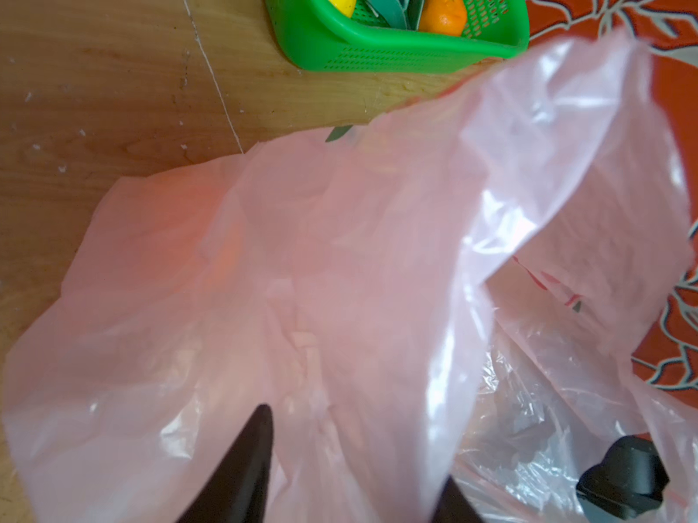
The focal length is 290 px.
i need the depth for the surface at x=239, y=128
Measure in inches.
10
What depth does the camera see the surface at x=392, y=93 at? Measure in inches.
15
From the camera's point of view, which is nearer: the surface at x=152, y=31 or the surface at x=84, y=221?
surface at x=84, y=221
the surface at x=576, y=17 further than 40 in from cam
no
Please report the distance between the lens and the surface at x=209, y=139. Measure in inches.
9
